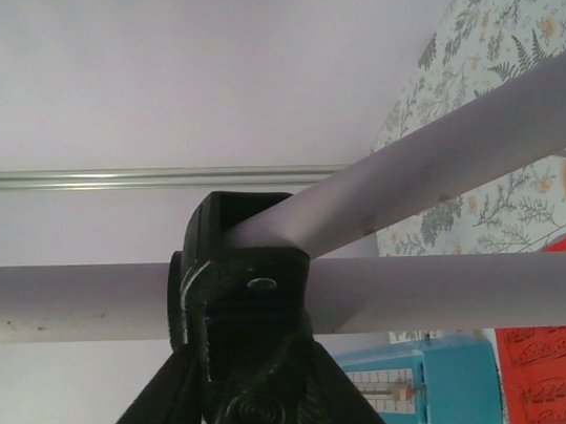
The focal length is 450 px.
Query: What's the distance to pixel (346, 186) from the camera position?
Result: 3.3 in from the camera.
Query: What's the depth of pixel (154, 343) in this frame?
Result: It's roughly 29.7 in from the lens.
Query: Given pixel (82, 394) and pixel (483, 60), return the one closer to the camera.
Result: Pixel (483, 60) is closest.
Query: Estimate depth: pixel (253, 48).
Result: Somewhere near 22.1 in.
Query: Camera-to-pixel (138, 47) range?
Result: It's 21.2 in away.
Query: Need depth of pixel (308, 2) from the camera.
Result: Its depth is about 19.7 in.
